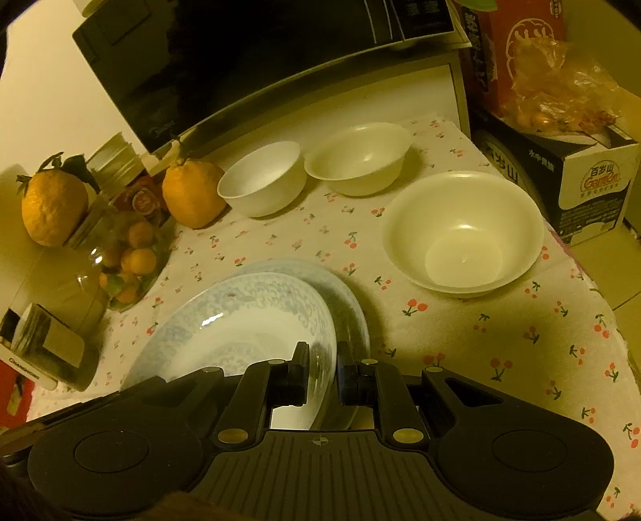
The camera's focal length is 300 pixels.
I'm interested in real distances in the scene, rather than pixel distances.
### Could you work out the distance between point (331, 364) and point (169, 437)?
84 mm

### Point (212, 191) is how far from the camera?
353 mm

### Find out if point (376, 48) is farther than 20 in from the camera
no

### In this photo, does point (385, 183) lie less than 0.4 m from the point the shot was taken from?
yes

